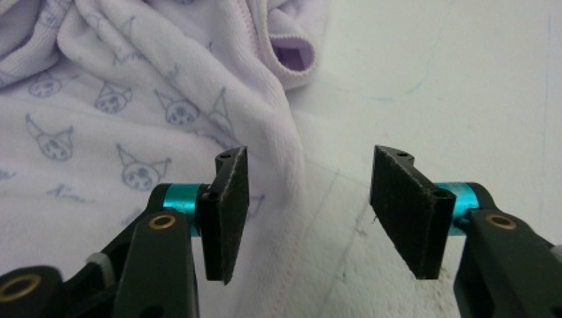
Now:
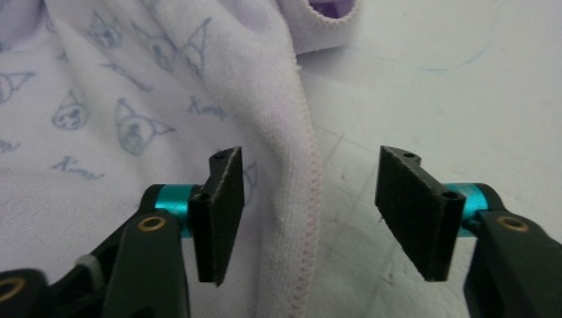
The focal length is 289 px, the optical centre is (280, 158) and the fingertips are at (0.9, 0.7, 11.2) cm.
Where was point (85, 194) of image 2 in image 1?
[76, 217]
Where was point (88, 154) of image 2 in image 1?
[81, 183]
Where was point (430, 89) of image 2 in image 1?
[377, 115]
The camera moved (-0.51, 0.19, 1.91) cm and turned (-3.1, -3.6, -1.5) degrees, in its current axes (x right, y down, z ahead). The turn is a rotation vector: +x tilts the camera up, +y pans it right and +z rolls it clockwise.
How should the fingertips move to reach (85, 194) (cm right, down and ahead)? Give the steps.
Match in image 1: (76, 217)
Lens distortion: small
Corrected for the turn = (76, 217) rotated by (3.1, 3.6, 1.5) degrees = (103, 194)
Parallax in x = 103 - 85 = 18 px
Pixels from centre = 103 - 280 = -177 px
Depth = (focal length × move right - pixels from centre × move ahead) / parallax = (289 × (-0.51) - (-177) × 1.91) / 18 = (-147.39 - (-338.07)) / 18 = 190.68 / 18 = 10.6 cm
Right of the camera = (x - centre x) × depth / focal length = (85 - 280) × 10.6 / 289 = -7.2 cm
Down from the camera = (y - centre y) × depth / focal length = (194 - 158) × 10.6 / 289 = 1.3 cm
From the fingertips = (right, down, depth) - fingertips = (-7.2, 1.3, 10.6) - (0.9, 0.7, 11.2) = (-8.1, 0.6, -0.6) cm
Would the fingertips close on that exact spot? no
